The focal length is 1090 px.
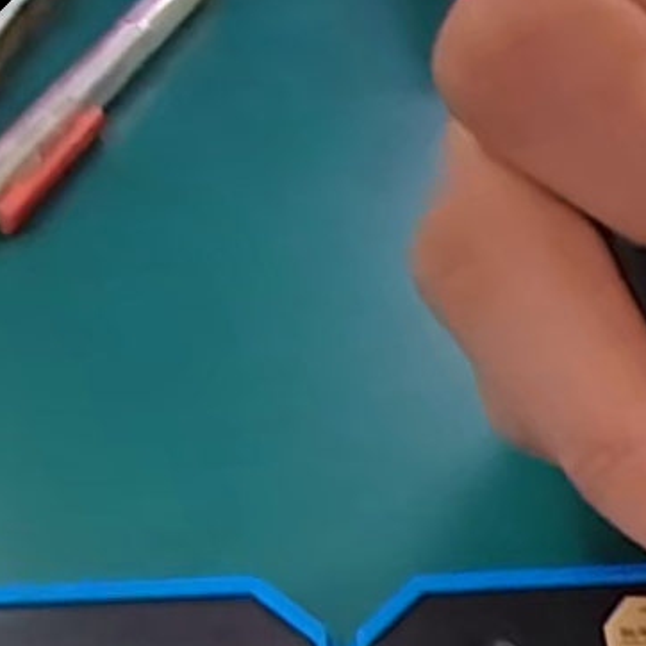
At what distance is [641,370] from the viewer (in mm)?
110

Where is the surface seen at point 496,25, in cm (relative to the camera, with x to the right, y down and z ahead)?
(1.7, -2.9, 10.8)

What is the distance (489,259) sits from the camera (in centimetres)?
11.5

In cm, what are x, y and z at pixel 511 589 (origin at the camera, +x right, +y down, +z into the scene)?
(2.4, 3.4, 13.7)

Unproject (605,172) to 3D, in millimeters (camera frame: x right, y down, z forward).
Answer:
(28, -15, 108)

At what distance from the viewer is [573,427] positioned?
4.39 inches

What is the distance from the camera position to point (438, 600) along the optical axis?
0.14 metres

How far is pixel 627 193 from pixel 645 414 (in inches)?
0.87

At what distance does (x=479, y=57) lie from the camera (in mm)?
110

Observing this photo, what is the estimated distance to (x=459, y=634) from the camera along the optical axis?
0.434 feet

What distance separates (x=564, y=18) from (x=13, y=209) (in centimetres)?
14.1

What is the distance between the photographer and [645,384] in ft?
0.36

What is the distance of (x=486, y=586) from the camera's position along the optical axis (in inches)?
5.39

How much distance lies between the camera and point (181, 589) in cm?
13.4
